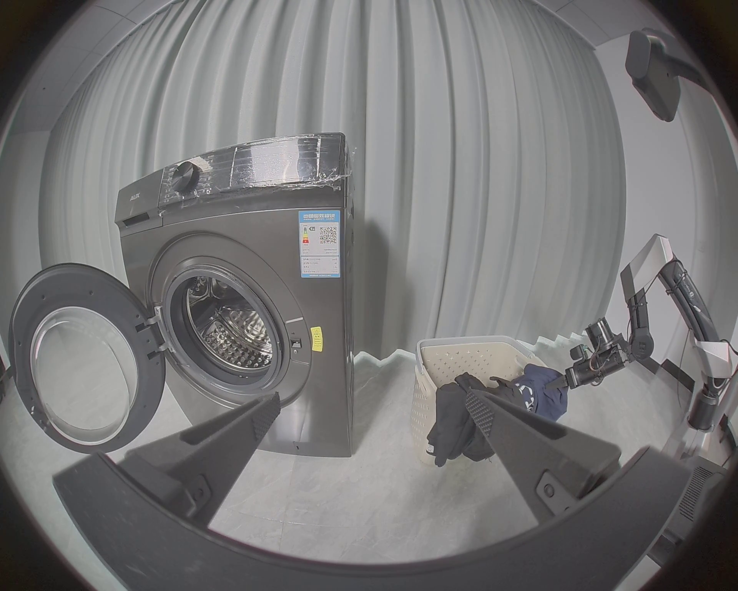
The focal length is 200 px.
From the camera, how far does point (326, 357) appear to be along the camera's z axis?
1.282 feet

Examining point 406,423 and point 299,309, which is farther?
point 406,423

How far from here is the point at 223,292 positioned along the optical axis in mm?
653

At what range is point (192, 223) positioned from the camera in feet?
0.94

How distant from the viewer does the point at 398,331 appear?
104.7cm

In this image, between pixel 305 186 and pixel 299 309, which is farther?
pixel 299 309

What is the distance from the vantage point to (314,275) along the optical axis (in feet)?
1.09

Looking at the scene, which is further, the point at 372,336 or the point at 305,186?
the point at 372,336

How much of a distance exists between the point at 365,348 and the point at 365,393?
265mm

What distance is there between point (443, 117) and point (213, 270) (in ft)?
3.33

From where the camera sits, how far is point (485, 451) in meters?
0.41

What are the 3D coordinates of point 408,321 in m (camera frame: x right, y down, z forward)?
(0.213, 0.139, 1.045)

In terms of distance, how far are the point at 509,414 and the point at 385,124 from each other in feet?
3.23

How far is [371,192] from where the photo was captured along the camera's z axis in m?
0.81

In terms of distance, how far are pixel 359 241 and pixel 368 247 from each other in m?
0.05

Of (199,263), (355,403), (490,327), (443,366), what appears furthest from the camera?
(490,327)

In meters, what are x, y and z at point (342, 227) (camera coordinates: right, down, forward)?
(-0.041, -0.107, 0.310)

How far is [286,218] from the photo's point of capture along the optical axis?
0.30m

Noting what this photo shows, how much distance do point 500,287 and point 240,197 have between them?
44.45 inches

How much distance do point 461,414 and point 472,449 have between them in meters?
0.18

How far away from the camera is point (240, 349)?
582mm

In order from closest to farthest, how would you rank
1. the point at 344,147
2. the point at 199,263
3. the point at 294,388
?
the point at 344,147 → the point at 199,263 → the point at 294,388

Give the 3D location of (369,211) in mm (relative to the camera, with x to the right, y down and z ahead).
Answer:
(5, -371, 846)
